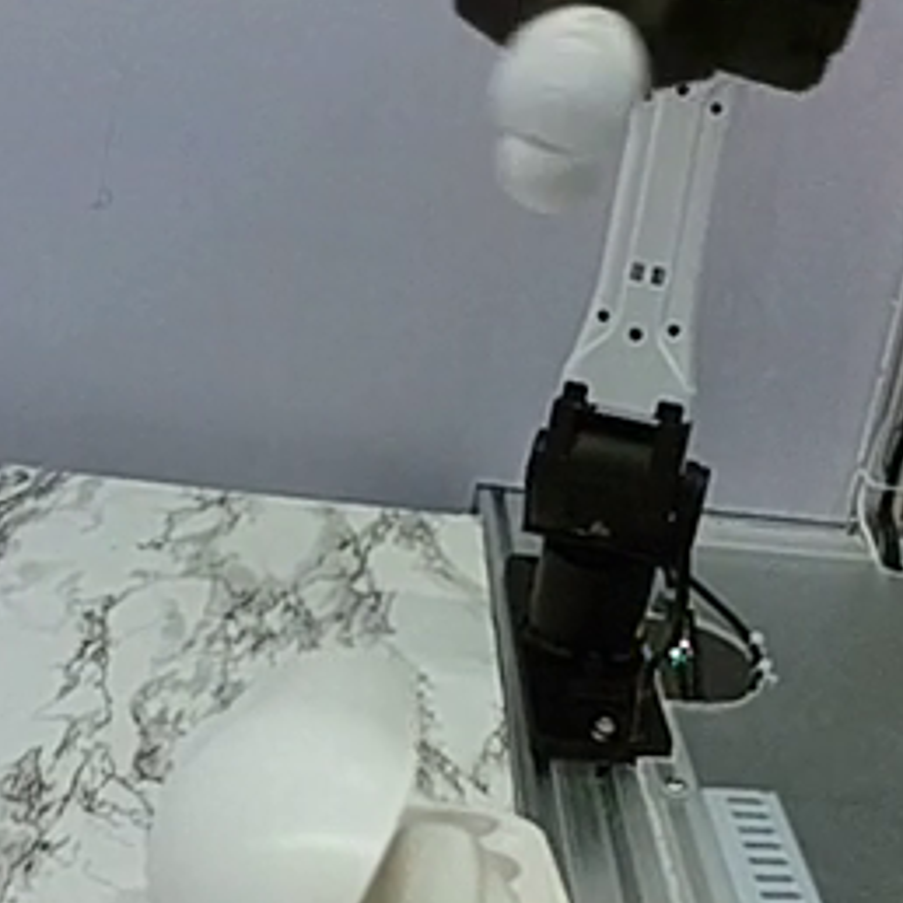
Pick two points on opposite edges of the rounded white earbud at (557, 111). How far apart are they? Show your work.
Actual size ≈ 2.5 cm
Endpoints: (518, 201), (601, 12)
Size in pixels = √((601 - 518)² + (201 - 12)²) = 206 px
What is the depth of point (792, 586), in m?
0.739
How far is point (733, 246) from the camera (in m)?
0.779
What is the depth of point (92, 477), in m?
0.763
